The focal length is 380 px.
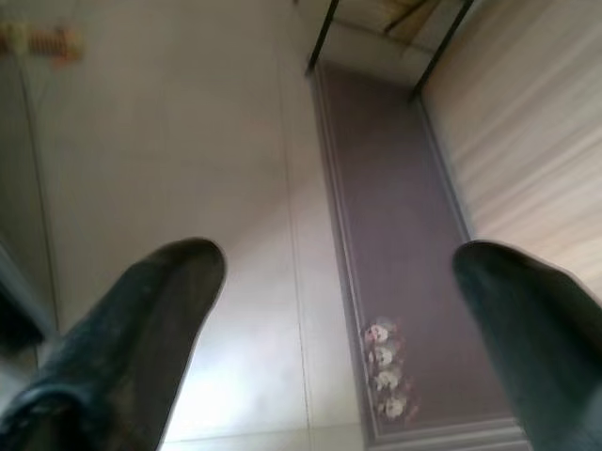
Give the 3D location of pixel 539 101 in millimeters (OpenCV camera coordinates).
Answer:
(610, -308, 957)

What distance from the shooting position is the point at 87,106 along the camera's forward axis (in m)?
0.817

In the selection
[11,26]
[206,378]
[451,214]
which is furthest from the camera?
[451,214]

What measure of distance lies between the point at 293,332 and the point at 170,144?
488 mm

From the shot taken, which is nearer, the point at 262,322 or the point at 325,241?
the point at 262,322

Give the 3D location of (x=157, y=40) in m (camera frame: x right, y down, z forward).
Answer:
(-0.347, -0.441, 0.912)

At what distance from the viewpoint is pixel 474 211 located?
3.741 feet

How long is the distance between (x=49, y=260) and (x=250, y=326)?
1.211 ft

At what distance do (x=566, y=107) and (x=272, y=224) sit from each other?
75.1cm

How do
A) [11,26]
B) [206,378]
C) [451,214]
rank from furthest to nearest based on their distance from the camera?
[451,214] > [11,26] > [206,378]

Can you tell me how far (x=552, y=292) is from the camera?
7.1 centimetres

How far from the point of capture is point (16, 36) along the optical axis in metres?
0.796

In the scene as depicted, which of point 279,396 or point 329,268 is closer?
point 279,396

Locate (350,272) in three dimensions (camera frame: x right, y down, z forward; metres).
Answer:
(0.116, 0.116, 0.880)

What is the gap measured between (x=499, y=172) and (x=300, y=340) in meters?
0.745

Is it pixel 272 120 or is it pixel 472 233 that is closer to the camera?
pixel 272 120

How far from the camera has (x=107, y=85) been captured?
0.841 m

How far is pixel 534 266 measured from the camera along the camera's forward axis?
0.081 metres

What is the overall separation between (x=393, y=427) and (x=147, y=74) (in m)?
0.941

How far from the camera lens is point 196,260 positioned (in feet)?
0.273

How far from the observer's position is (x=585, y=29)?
0.862 m

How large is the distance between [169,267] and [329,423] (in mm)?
741

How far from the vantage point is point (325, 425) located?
704 mm
